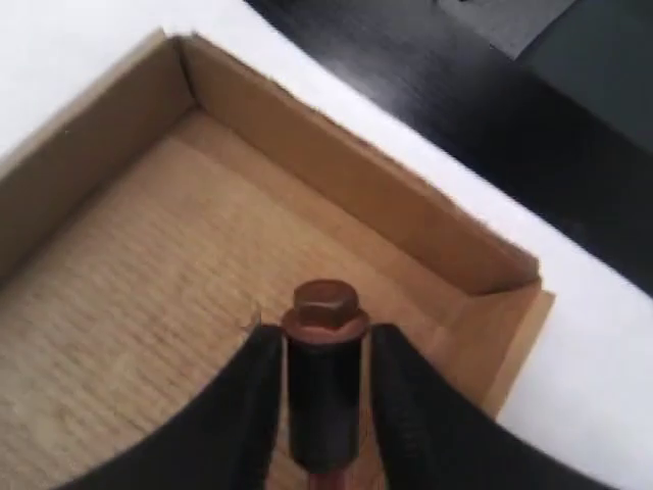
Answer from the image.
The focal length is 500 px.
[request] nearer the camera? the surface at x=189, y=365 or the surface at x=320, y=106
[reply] the surface at x=189, y=365
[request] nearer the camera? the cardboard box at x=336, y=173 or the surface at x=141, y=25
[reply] the cardboard box at x=336, y=173
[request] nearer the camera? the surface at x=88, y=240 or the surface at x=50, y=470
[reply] the surface at x=50, y=470
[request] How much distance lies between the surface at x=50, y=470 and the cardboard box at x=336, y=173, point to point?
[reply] 130 mm
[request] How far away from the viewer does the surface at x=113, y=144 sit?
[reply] 180 mm
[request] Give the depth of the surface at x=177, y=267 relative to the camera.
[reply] 181 mm
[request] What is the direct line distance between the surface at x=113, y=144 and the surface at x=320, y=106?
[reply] 83 mm
